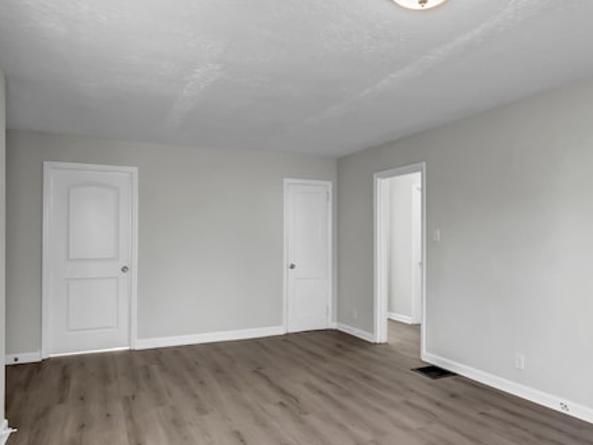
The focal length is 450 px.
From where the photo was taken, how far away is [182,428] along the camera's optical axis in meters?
3.10

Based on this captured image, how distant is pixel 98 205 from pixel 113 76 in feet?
7.68

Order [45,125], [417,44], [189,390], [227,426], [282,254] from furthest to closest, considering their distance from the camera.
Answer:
[282,254] > [45,125] > [189,390] > [227,426] > [417,44]

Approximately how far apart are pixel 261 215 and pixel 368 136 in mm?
1803

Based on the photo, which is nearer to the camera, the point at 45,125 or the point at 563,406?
the point at 563,406

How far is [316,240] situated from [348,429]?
138 inches

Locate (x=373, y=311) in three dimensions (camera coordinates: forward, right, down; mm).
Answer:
(5528, 977, 1117)

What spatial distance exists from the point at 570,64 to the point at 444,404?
2.59 meters

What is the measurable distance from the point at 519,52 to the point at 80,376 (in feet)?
14.8

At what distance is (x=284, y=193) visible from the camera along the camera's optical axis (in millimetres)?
6081

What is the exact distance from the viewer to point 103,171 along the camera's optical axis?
17.4ft

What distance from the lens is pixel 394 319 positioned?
23.2 ft

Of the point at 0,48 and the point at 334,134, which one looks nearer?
the point at 0,48

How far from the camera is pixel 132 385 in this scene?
13.2 ft

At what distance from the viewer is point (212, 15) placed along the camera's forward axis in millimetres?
2367

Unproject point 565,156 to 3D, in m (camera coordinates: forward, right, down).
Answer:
(3.25, 2.00, -0.49)

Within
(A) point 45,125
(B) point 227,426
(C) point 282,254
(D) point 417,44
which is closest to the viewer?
(D) point 417,44

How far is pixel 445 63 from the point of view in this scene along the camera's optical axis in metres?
2.89

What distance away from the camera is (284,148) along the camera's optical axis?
18.9 ft

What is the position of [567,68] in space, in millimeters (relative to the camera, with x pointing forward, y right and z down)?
(2919, 1802, -1020)

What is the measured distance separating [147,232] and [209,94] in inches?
92.6

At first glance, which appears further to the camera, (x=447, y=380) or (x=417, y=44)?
(x=447, y=380)

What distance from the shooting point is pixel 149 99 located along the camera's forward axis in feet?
12.4
